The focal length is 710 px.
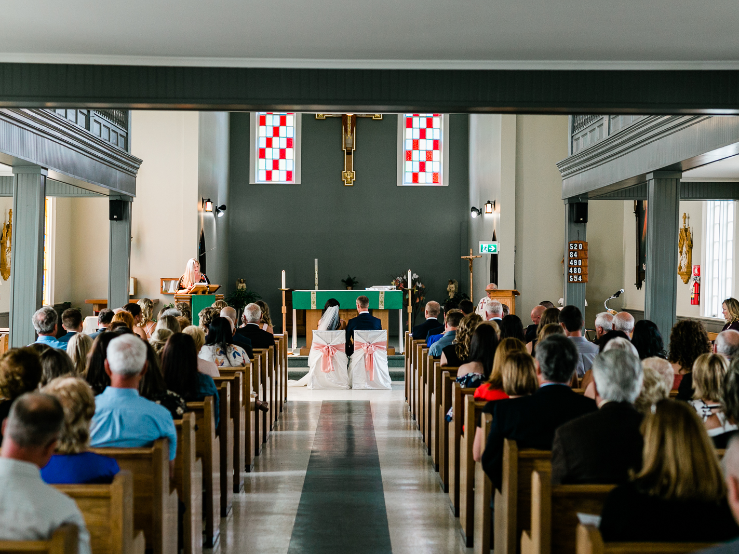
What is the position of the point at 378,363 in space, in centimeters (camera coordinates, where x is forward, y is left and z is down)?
(927, -11, 113)

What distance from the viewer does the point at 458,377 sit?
449 centimetres

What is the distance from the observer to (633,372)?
258 centimetres

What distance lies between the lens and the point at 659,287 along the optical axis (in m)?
7.69

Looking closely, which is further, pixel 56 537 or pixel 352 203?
pixel 352 203

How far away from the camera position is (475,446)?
11.4 feet

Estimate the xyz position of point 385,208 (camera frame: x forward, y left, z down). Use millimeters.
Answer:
(16731, -366, -1605)

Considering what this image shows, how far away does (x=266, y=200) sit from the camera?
1661 cm

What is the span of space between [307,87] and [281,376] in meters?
3.90

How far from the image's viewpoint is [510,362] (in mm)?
3324

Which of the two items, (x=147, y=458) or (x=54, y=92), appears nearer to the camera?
(x=147, y=458)

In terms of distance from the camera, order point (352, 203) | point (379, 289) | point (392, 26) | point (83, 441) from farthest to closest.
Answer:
1. point (352, 203)
2. point (379, 289)
3. point (392, 26)
4. point (83, 441)

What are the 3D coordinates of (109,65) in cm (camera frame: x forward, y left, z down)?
(495, 183, -149)

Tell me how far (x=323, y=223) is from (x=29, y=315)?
9583 millimetres

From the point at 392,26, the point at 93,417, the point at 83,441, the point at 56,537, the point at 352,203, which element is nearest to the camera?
the point at 56,537

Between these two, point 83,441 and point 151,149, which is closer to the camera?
point 83,441

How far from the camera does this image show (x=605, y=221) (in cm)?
1456

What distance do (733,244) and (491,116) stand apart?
5352 mm

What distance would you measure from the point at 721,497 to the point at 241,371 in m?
3.67

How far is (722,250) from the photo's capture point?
11.5m

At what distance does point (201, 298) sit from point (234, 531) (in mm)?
6683

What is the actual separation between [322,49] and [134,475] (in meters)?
3.10

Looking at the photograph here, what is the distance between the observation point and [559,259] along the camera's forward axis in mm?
14269
